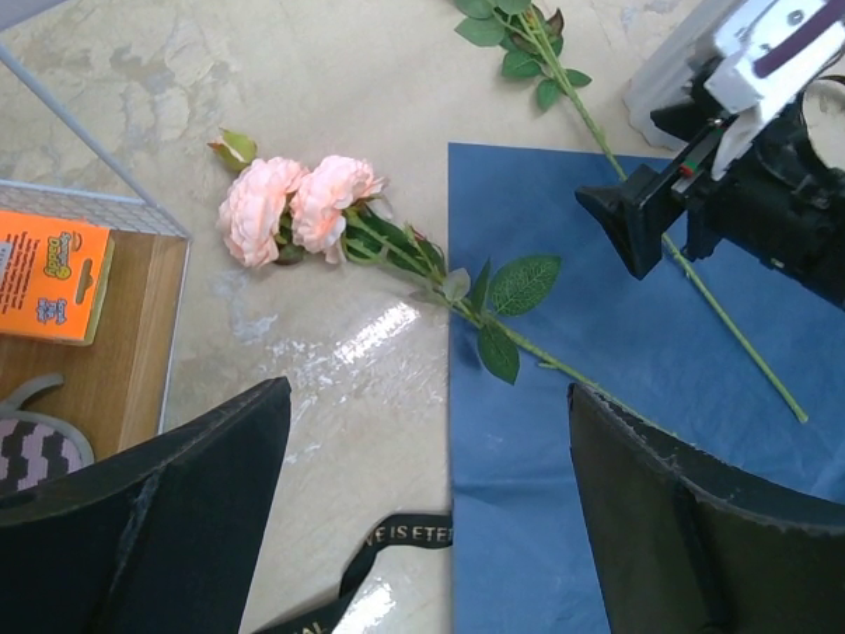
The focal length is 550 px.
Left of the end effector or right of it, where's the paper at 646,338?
right
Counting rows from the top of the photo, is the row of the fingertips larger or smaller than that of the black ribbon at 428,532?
smaller
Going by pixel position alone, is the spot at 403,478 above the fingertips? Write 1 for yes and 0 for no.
0
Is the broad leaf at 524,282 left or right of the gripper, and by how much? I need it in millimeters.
52 right
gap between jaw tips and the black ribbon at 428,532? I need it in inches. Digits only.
10.9
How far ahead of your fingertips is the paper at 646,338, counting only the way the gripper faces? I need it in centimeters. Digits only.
19.7
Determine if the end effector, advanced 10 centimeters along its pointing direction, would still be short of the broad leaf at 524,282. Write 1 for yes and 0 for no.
1
